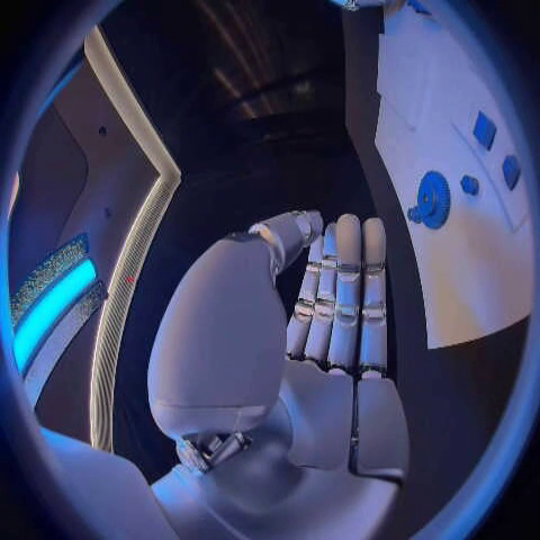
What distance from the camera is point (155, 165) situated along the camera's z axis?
4.293 feet

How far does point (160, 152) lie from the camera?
133.8 cm

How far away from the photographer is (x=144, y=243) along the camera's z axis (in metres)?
1.260

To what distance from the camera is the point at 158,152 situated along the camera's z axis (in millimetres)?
1311

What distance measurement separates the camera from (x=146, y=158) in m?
1.192

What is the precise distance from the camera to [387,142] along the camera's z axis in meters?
0.221

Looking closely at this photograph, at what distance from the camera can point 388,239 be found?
29.6 cm

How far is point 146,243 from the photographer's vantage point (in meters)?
1.280

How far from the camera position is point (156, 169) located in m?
1.331
